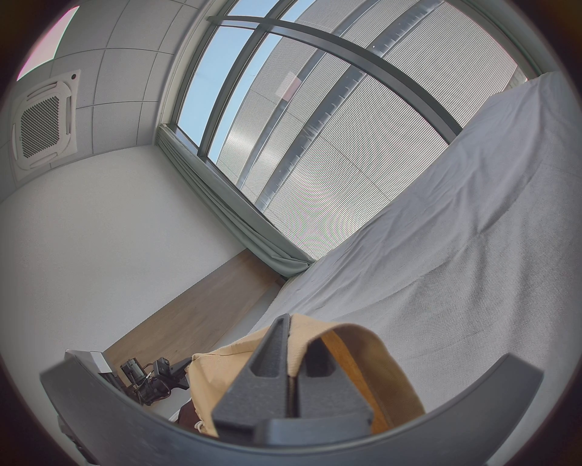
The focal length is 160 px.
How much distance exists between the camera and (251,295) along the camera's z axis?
113.4 centimetres

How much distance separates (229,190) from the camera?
1.271m

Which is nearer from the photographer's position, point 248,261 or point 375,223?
point 375,223

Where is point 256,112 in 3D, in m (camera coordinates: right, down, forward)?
(-0.274, -0.978, 1.071)

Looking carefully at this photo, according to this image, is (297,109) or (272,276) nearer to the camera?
(297,109)

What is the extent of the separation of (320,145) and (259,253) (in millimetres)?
935

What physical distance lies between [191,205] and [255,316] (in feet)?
3.932

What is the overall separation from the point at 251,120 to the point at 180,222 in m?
1.069

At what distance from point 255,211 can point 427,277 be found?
3.862 feet

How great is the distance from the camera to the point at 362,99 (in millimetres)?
747

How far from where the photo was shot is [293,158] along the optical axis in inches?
42.55

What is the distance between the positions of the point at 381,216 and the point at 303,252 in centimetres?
67.6

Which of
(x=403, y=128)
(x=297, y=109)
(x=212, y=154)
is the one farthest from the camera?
(x=212, y=154)

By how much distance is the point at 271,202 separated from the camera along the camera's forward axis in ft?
4.208

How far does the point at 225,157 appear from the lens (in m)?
1.375

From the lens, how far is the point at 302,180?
110.7cm

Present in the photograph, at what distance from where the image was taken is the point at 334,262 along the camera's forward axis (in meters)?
0.776

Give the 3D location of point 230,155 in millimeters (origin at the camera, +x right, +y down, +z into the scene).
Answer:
(-565, -727, 1335)

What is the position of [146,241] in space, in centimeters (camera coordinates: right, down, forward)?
(-110.2, 6.2, 93.5)

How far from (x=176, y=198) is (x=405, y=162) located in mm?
1927

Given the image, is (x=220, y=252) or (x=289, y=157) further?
(x=220, y=252)

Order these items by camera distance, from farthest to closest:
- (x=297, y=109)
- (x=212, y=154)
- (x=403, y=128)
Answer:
(x=212, y=154) > (x=297, y=109) > (x=403, y=128)

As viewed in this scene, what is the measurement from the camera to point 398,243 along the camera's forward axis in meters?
0.398
